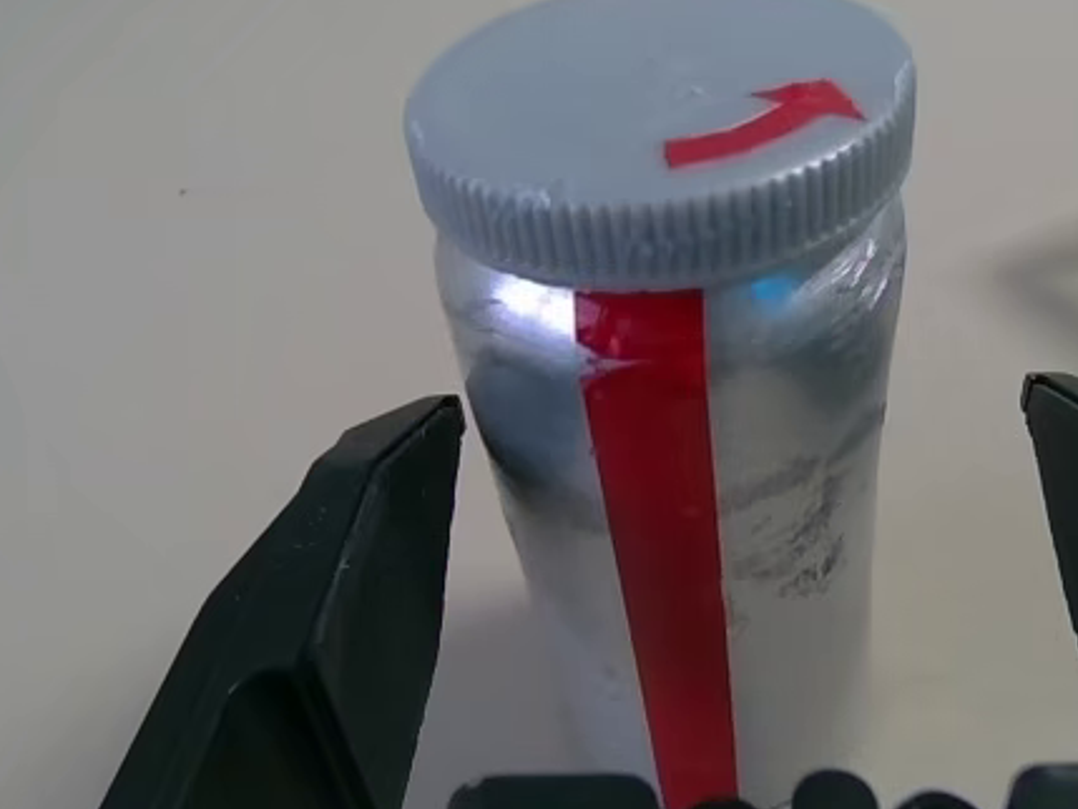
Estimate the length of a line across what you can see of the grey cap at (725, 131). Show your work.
Actual size ≈ 4.4 cm
Endpoints: (405, 131), (910, 131)
Size in pixels = 910 − 405 = 505 px
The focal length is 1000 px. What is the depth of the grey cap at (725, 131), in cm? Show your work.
Distance from the camera = focal length × actual size ÷ size in pixels = 1000 × 4.4 ÷ 505 = 8.7 cm
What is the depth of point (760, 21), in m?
0.097
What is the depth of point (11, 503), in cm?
21.4
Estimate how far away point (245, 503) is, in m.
0.211
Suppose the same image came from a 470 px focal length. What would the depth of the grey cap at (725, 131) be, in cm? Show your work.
Distance from the camera = focal length × actual size ÷ size in pixels = 470 × 4.4 ÷ 505 = 4.1 cm
